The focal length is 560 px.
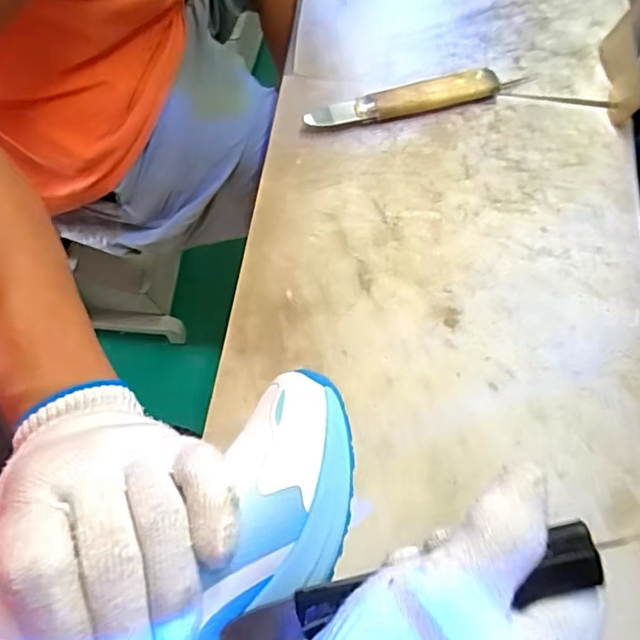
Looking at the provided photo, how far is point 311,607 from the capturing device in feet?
0.808

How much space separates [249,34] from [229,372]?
3.750 feet

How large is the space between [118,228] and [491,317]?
1.661ft

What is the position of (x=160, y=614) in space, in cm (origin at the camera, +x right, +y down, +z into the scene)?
(-6.4, 11.7, 22.1)

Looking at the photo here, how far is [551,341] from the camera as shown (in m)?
0.389

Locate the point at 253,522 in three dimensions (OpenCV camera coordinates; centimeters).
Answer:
(-3.0, 9.2, 25.2)

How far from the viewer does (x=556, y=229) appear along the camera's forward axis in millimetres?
424

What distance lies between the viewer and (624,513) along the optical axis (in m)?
0.346

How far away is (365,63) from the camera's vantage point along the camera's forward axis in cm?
49.1

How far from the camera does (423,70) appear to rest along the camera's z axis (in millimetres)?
492

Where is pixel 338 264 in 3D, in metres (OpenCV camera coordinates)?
(0.014, -0.042, 0.414)

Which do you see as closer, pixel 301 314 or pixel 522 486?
pixel 522 486

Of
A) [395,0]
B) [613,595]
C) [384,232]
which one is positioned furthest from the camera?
[395,0]

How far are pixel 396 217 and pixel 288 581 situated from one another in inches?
10.84

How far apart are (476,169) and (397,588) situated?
33.6 cm

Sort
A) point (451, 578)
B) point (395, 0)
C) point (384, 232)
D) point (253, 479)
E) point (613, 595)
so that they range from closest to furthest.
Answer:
point (451, 578)
point (253, 479)
point (613, 595)
point (384, 232)
point (395, 0)

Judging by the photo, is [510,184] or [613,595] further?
[510,184]

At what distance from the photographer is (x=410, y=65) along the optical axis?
0.493 meters

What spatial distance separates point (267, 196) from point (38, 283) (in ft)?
0.607

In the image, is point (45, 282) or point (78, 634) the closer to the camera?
point (78, 634)

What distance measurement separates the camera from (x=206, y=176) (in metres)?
0.676

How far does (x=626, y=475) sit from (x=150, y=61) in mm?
603

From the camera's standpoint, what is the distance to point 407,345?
390 millimetres
